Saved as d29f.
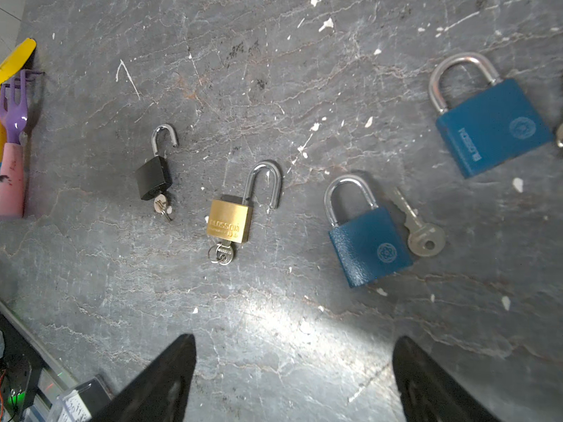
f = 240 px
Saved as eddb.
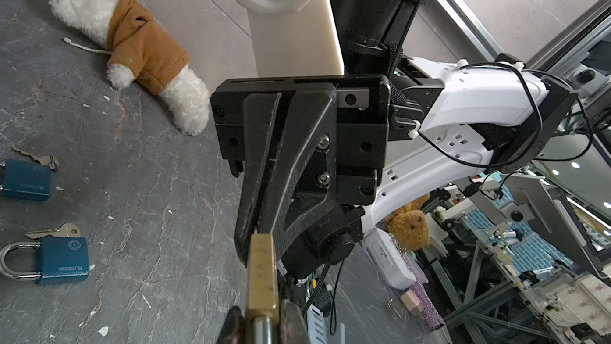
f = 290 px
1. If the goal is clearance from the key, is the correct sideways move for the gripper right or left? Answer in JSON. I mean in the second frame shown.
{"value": "right"}
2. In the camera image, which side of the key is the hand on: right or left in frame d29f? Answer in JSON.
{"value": "left"}
